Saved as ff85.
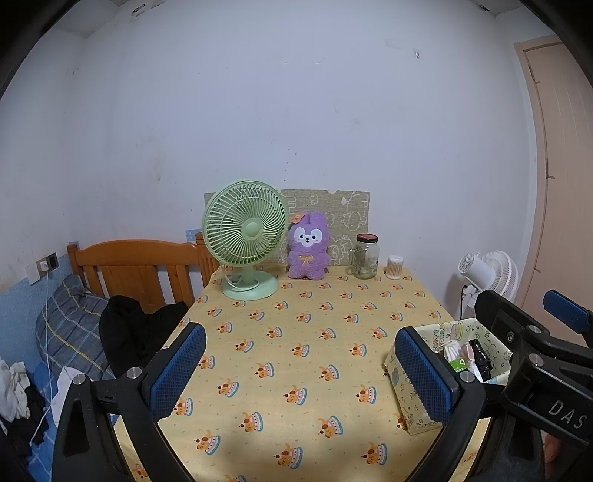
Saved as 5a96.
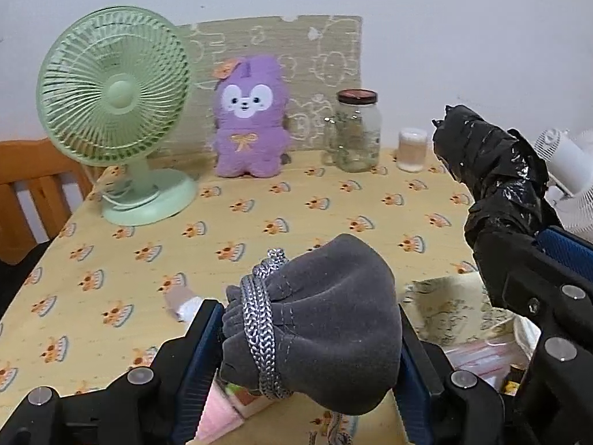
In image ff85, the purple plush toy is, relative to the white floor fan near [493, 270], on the left.
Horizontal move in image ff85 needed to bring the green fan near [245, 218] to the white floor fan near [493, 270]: right.
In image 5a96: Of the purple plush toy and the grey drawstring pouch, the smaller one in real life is the grey drawstring pouch.
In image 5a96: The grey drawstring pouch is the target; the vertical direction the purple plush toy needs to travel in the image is down.
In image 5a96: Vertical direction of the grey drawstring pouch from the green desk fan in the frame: down
